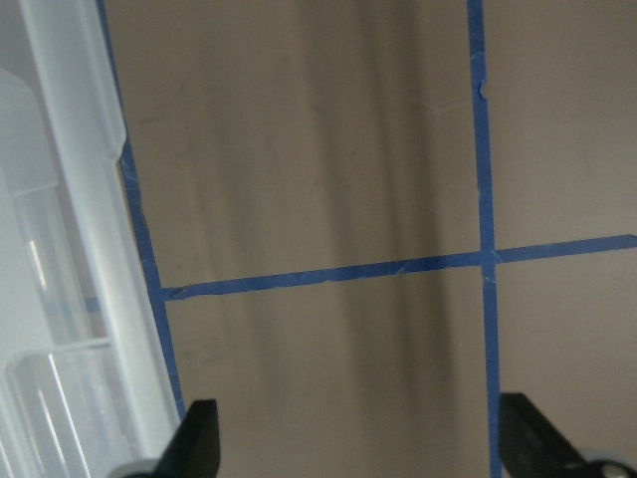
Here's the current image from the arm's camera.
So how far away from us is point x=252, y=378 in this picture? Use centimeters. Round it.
Roughly 34 cm.
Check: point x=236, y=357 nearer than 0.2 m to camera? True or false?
False
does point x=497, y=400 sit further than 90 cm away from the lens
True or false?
False
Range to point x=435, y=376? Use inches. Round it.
Looks like 14 in.
